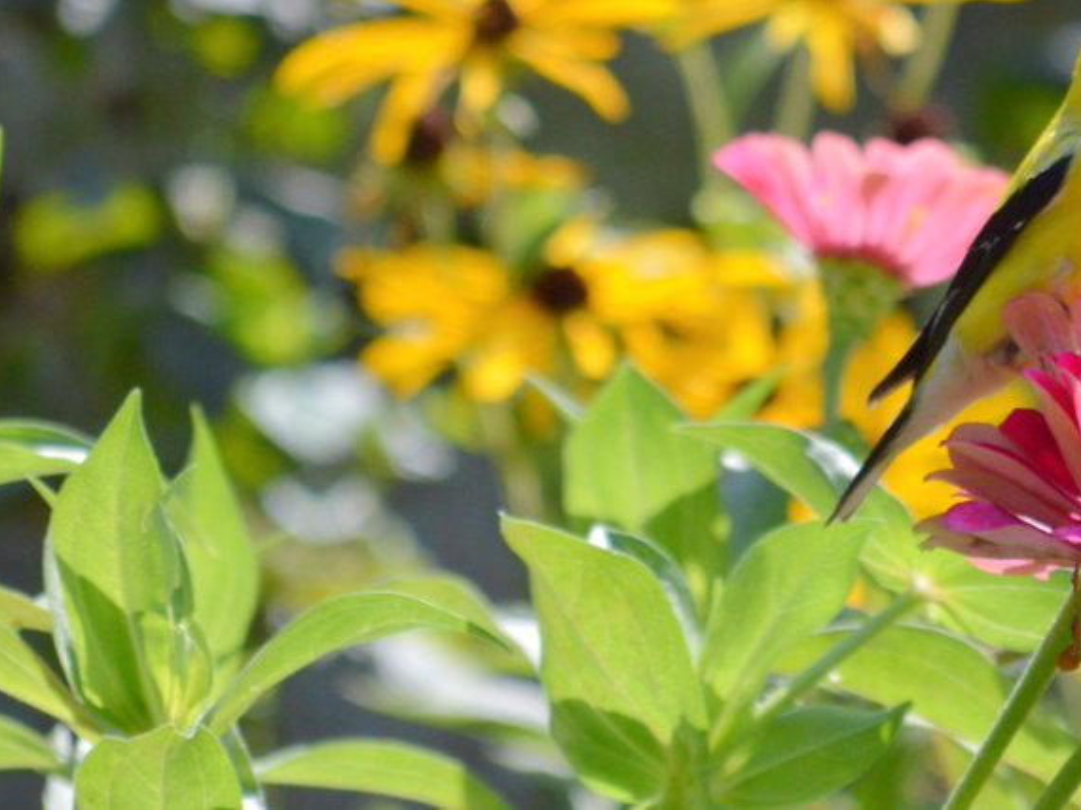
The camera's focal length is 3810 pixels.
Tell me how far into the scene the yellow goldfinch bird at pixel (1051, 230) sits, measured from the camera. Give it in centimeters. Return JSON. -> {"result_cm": 81.2}
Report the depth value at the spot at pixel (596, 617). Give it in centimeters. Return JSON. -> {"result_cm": 67.2}
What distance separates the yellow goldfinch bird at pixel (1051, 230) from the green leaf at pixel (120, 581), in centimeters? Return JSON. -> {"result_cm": 21.5}
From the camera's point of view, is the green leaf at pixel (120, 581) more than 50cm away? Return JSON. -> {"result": true}
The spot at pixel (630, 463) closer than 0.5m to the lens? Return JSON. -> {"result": false}
